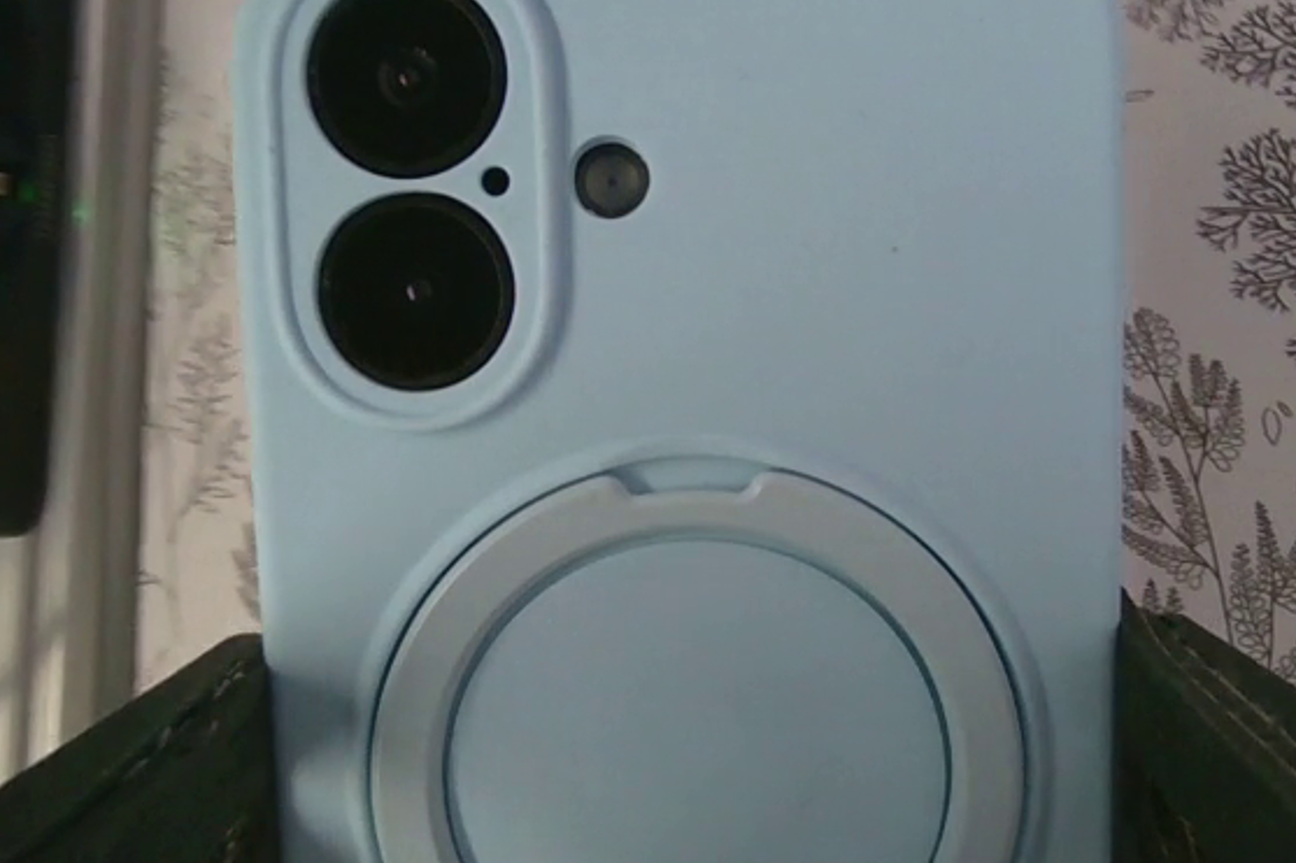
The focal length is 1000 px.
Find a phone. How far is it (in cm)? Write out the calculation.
Location: (675, 133)
Endpoints: (247, 379), (1118, 379)
Apparent size = 1118 - 247 = 871 px
Physical size ~ 7.3 cm
Distance from the camera = focal length * physical size / apparent size = 1000 * 7.3 / 871 = 8.4 cm
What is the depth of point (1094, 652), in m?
0.085
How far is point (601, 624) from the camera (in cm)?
8.4
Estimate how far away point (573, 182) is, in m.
0.082
